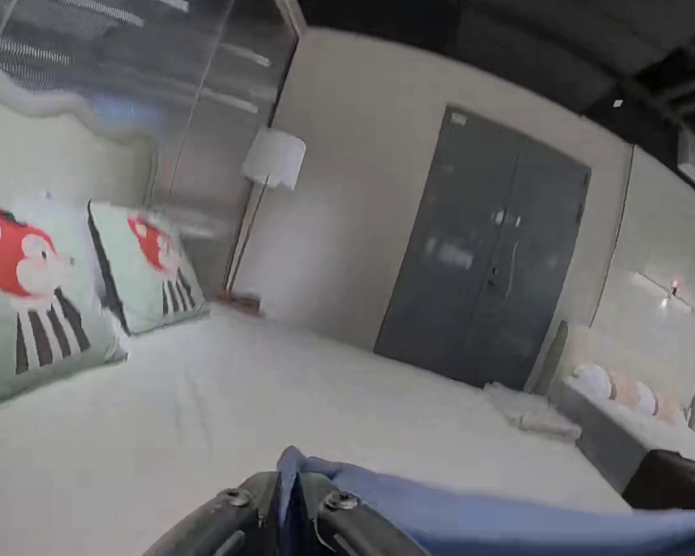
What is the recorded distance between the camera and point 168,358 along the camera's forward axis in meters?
0.787

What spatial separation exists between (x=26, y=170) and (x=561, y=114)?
3.728 meters

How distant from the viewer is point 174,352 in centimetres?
83.3

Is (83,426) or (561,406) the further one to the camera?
(561,406)

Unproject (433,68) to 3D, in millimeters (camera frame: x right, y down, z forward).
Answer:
(792, -1845, 2830)

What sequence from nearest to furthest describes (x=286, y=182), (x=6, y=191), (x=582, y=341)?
(x=6, y=191) → (x=286, y=182) → (x=582, y=341)

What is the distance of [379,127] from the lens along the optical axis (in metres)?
2.890

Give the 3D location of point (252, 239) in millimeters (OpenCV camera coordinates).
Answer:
(-796, -333, 2977)

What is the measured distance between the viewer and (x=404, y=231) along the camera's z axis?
2930mm

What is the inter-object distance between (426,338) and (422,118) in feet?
6.072

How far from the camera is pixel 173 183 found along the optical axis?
173.8 cm

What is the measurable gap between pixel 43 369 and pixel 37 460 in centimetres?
20.4

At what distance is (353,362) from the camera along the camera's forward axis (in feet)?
4.059

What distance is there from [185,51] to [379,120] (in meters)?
1.777

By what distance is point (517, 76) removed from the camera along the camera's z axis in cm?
267.2

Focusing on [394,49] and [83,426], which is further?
[394,49]

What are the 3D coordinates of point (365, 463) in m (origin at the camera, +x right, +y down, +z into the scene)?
(0.042, 0.351, 0.629)

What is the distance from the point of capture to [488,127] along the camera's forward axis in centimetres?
284.0

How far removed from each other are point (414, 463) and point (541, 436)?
26.18 inches

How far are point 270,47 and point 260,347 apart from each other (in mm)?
2422

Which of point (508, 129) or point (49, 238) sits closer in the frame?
point (49, 238)

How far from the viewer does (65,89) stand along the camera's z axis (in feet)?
2.757

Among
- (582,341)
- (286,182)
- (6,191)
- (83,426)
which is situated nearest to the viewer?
(83,426)
